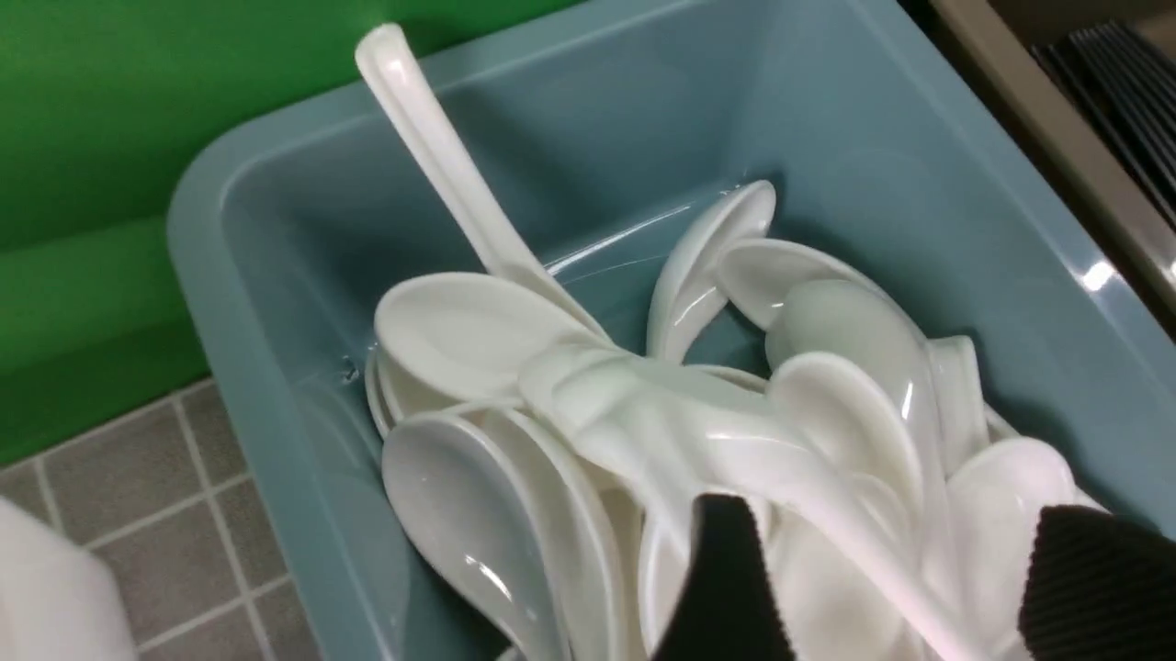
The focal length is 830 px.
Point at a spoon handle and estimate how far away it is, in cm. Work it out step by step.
Location: (386, 61)
Opposite edges: (367, 35), (541, 294)
Apparent span = √((541 - 367)² + (294 - 35)²) = 312 px
True span ≈ 8.7 cm
Distance from the camera = focal length · true span / apparent span = 830 · 8.7 / 312 = 23.1 cm
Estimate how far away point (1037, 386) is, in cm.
25.5
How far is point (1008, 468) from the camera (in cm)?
23.8
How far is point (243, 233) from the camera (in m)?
0.229
